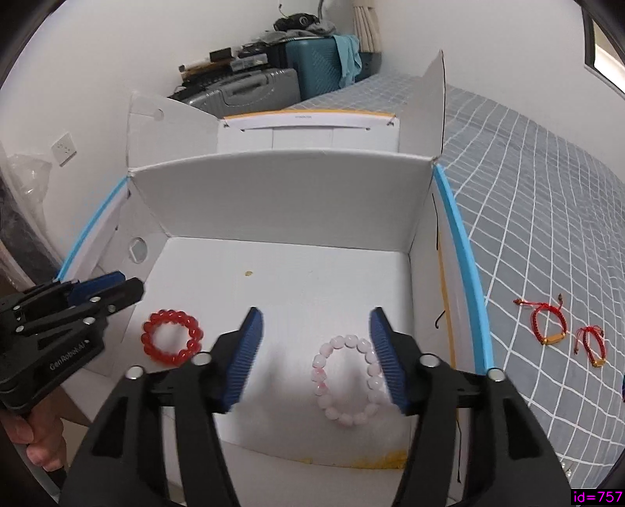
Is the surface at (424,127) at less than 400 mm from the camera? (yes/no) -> Yes
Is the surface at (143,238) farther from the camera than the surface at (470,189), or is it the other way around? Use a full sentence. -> In this photo, of the surface at (143,238) and the surface at (470,189), the more distant one is the surface at (470,189).
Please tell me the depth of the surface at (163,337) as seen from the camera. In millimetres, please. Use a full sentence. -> The surface at (163,337) has a depth from the camera of 213 mm.
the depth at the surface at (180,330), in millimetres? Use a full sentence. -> From the viewpoint of this photo, the surface at (180,330) is 218 mm away.
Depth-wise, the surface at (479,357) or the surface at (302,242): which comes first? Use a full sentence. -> Of the surface at (479,357) and the surface at (302,242), the camera is closer to the surface at (479,357).
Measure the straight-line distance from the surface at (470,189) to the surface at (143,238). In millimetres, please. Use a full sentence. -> The surface at (470,189) and the surface at (143,238) sit about 521 mm from each other.
